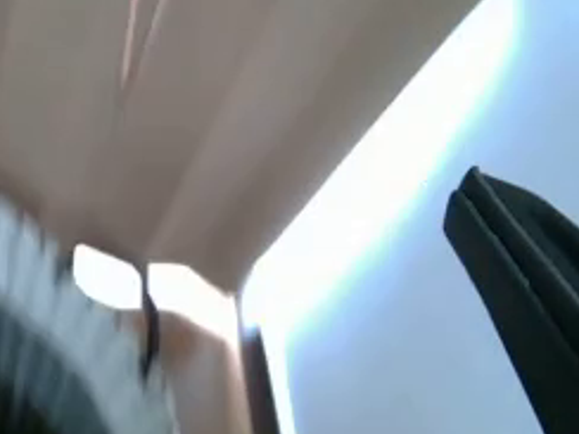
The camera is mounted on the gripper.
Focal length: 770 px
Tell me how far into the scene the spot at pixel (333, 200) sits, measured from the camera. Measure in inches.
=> The camera is 43.3 inches from the spot at pixel (333, 200).
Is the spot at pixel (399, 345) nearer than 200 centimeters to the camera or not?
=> Yes
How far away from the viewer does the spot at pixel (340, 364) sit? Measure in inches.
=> I'd estimate 41.7 inches.
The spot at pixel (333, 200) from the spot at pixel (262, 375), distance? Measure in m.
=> It's about 0.303 meters.
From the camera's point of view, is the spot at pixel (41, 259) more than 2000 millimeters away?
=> No
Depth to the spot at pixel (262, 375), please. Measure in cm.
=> Maybe 120.2 centimeters.
